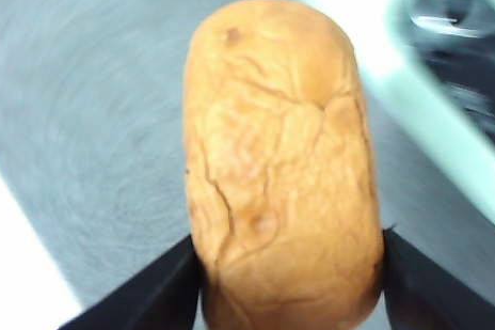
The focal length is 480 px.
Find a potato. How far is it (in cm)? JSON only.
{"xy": [281, 177], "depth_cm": 9.9}
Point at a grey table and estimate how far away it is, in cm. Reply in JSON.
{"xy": [68, 69], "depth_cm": 31.6}
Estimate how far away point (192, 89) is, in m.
0.107
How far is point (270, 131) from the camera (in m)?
0.100
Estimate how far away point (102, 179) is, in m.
0.298
